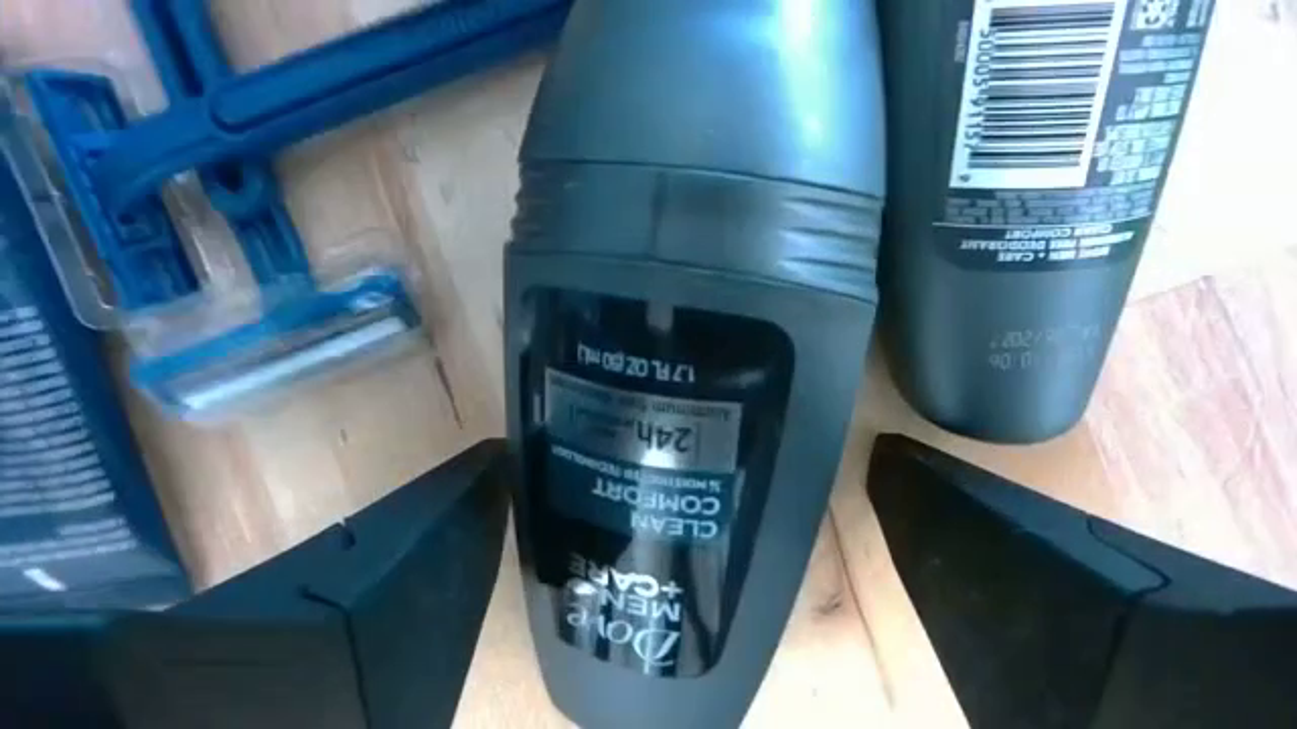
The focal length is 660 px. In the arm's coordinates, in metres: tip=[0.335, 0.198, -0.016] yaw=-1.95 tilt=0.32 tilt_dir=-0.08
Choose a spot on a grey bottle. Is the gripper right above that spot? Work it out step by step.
Grey bottle: pixel (692, 294)
Where the gripper would land: (707, 474)
Gap right in the picture ≈ -0.002 m
Gap up in the picture ≈ 0.027 m
Picture right, in the arm's axes = (cos(yaw), sin(yaw)) = (cos(-1.95), sin(-1.95)) = (-0.370, -0.929)
Picture up, in the arm's axes = (-sin(yaw), cos(yaw)) = (0.929, -0.370)
Move = gap right * picture right + gap up * picture up = -0.002 * (-0.370, -0.929) + 0.027 * (0.929, -0.370) = (0.026, -0.008) m
Goal = tip + move = (0.335, 0.198) + (0.026, -0.008) = (0.361, 0.190) m
Length of the move = sqrt(0.026^2 + (-0.008)^2) = 0.027 m
Lined up (within 0.02 m)? 0.027 >= 0.02, so no
